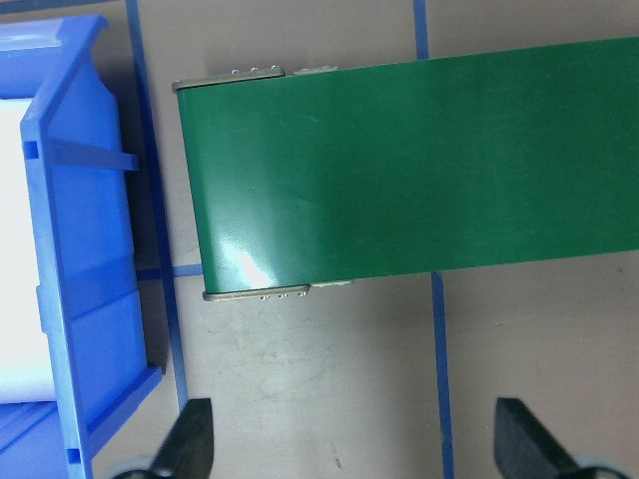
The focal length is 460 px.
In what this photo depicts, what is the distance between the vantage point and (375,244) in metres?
0.34

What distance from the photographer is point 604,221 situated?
0.33m

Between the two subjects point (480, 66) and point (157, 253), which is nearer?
point (480, 66)

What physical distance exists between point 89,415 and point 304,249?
0.18 m

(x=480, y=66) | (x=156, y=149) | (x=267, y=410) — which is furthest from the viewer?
(x=267, y=410)

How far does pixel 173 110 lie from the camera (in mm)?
399

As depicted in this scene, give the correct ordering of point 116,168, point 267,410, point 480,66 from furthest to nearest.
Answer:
point 267,410 → point 116,168 → point 480,66

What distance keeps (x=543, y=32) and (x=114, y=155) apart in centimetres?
36.2

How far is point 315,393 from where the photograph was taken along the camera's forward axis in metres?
0.43

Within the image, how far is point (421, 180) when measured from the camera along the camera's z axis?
0.33m

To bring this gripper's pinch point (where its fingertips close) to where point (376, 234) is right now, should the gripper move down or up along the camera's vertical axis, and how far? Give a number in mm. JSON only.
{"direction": "up", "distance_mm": 63}

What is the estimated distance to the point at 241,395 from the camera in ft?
1.40

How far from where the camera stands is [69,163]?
0.968 ft

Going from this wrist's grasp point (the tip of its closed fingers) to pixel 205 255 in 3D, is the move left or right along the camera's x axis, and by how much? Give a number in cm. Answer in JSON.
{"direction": "left", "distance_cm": 9.9}

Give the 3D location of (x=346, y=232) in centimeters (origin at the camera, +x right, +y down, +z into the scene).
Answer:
(1.8, -0.7, 33.7)

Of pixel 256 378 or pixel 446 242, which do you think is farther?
pixel 256 378

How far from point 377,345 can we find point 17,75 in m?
0.37

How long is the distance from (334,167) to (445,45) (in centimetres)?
15.6

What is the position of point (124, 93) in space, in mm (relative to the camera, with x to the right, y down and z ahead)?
(-170, -128, 398)

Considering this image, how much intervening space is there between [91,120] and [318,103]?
0.551 ft

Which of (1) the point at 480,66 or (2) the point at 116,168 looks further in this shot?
(2) the point at 116,168

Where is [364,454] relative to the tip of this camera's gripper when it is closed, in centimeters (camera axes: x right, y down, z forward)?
(2.8, 14.2, 27.2)

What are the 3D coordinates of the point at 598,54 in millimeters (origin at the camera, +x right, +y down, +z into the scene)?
(192, -130, 320)

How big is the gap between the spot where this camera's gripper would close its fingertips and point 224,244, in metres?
0.21

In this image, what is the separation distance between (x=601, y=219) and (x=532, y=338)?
134mm

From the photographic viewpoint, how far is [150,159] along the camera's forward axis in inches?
15.91

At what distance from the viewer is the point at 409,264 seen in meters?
0.34
